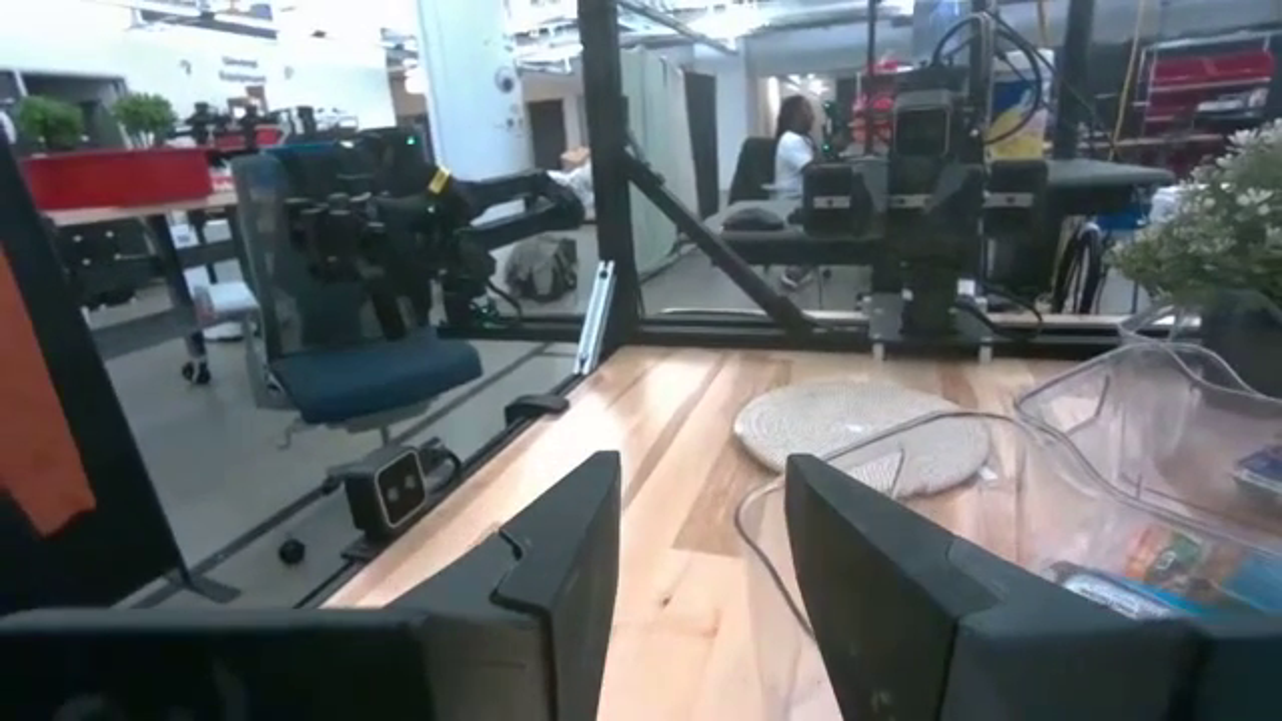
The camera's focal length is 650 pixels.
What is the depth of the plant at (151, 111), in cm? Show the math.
Real span ~ 19.7 cm
Endpoints: (125, 131), (167, 100)
Span in the image = sqrt((167 - 125)**2 + (131 - 100)**2) = 52 px
Depth = focal length * real span / span in the image = 650 * 19.7 / 52 = 246.2 cm
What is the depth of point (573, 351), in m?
0.84
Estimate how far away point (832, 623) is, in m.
0.09
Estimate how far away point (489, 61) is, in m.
3.90
